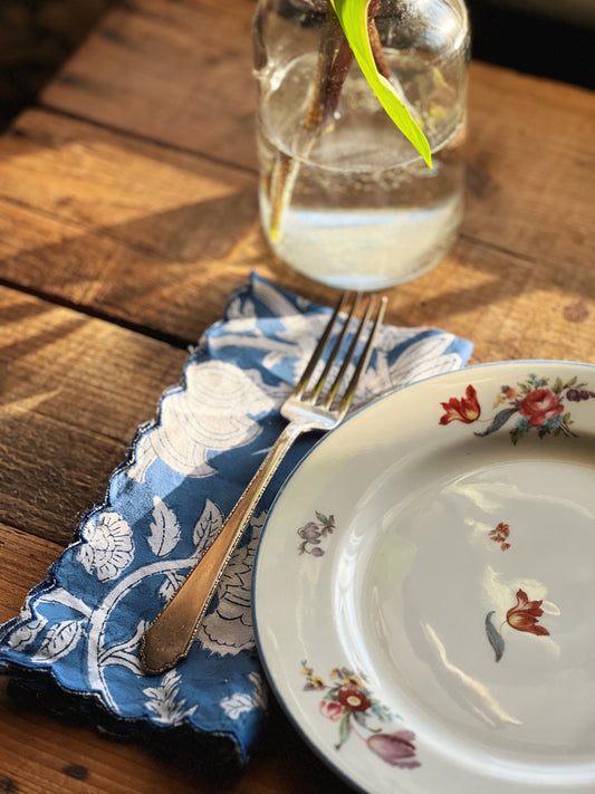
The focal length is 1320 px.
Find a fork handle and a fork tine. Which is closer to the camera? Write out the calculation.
Fork handle: at (210, 570), depth: about 46.9 cm
Fork tine: at (363, 355), depth: about 53.1 cm
Comparison: 46.9 < 53.1
Closer: fork handle
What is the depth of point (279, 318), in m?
0.556
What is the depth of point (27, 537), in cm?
50.4
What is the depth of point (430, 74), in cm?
55.5
